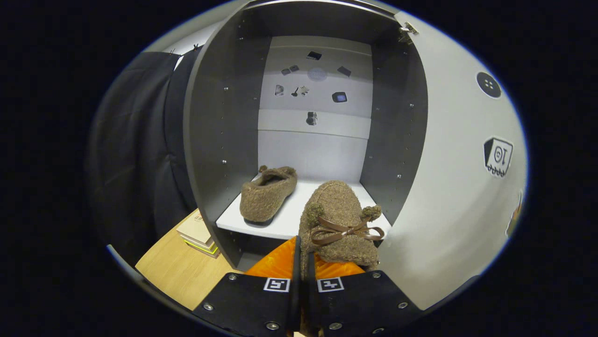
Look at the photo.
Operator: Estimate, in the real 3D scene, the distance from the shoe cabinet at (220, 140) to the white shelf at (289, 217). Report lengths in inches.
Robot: Looks like 8.0 in.
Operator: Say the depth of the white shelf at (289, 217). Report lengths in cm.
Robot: Roughly 26.7 cm from the viewpoint.
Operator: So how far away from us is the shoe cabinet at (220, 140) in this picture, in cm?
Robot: I'd estimate 23.9 cm.
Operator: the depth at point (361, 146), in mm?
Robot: Maybe 436 mm.
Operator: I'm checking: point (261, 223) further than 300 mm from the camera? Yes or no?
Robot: No.
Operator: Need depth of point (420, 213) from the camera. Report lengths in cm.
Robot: 15.4 cm, roughly.
